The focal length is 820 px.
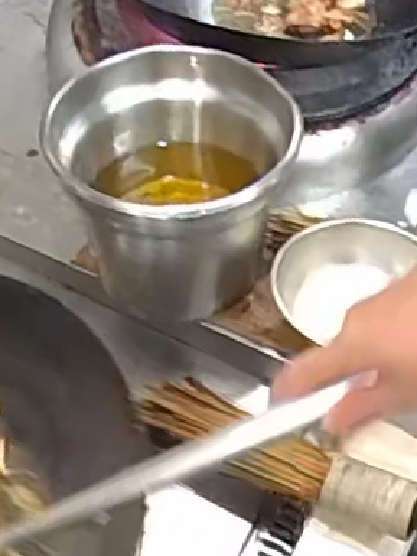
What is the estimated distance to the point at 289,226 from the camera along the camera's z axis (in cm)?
92.3

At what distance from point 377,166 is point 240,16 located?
0.267 meters

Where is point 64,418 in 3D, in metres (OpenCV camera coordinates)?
(-0.111, 0.107, 0.635)

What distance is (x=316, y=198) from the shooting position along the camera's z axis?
103.0 centimetres

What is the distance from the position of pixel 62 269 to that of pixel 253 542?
1.176 feet

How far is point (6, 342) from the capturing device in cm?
68.4

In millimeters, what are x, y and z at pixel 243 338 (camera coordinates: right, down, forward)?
(35, 61, 838)

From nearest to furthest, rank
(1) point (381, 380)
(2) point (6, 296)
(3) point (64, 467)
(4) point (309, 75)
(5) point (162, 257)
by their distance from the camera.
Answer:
(1) point (381, 380)
(3) point (64, 467)
(2) point (6, 296)
(5) point (162, 257)
(4) point (309, 75)

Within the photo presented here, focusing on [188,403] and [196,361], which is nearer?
[188,403]

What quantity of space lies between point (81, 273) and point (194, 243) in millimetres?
211

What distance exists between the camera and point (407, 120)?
1057mm

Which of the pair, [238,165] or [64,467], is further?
[238,165]

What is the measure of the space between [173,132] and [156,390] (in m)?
0.277

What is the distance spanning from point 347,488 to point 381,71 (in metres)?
0.554

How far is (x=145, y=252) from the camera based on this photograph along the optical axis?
0.759 m

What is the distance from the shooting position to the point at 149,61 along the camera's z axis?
0.809 metres

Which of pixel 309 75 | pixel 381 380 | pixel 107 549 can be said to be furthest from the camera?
pixel 309 75

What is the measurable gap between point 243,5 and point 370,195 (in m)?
0.310

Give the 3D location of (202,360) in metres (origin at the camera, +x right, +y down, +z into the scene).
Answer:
(-0.006, 0.090, 0.901)

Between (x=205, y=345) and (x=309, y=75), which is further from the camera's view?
(x=309, y=75)

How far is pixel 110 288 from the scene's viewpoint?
870mm

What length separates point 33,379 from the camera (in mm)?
671

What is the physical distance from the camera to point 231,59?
812mm
